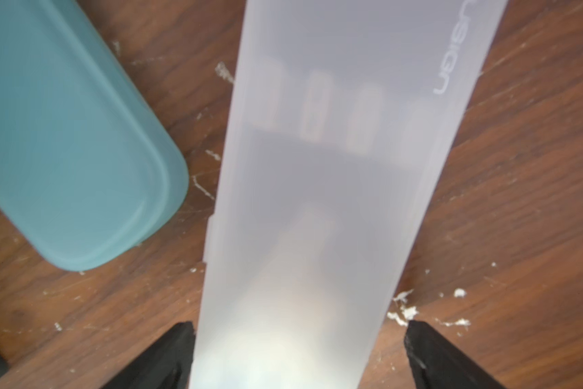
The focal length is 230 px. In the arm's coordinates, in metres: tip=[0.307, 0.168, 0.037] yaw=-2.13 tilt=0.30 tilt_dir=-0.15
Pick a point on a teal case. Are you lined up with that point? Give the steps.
Teal case: pixel (64, 145)
Spot straight below the gripper: (289, 336)
Gap right in the picture: about -0.090 m
Gap up in the picture: about 0.071 m
Picture right, in the arm's axes = (cos(yaw), sin(yaw)) = (cos(-2.13), sin(-2.13)) = (-0.531, -0.848)
Picture up, in the arm's axes = (-sin(yaw), cos(yaw)) = (0.848, -0.531)
Move = gap right * picture right + gap up * picture up = -0.090 * (-0.531, -0.848) + 0.071 * (0.848, -0.531) = (0.108, 0.039) m
Target = tip + move = (0.307, 0.168) + (0.108, 0.039) = (0.415, 0.207) m
Length of the move = sqrt(0.108^2 + 0.039^2) = 0.115 m
Lined up (within 0.02 m)? 0.115 >= 0.02, so no
